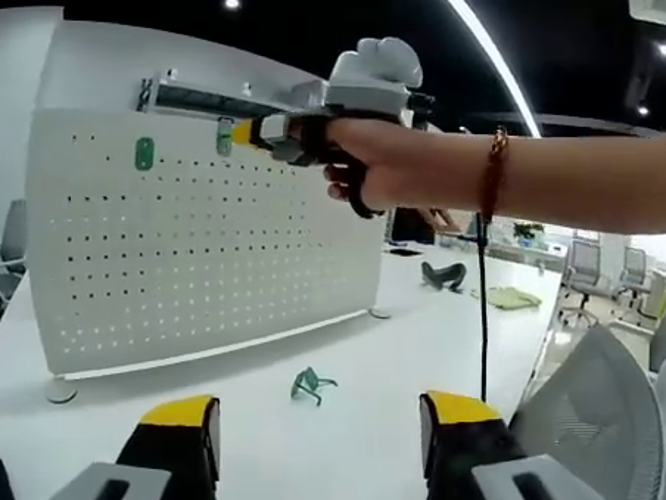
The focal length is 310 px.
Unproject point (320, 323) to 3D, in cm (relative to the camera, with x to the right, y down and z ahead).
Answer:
(-2.6, 15.8, 65.5)

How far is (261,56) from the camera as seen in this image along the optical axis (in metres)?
2.891

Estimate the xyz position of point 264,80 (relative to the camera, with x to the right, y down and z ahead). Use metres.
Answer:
(-0.727, -1.862, 3.000)

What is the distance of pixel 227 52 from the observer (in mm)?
2594

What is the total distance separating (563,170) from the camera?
15.0 centimetres

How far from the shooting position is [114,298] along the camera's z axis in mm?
345

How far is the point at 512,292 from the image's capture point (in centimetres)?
101.6

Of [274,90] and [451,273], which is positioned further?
[274,90]

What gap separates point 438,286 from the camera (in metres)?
1.045

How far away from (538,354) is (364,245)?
0.479m

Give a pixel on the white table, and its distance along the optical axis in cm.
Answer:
[321,481], 25.1 cm

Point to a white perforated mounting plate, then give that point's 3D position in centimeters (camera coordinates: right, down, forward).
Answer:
(204, 245), at (-19.1, -0.7, 43.5)

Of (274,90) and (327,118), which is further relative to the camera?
(274,90)

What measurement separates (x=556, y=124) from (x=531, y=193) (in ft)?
18.836

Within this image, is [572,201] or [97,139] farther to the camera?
[97,139]

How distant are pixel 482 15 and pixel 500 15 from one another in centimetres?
18.8

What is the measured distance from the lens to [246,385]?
1.328ft

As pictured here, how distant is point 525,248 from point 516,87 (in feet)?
6.138

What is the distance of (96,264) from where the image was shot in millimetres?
321
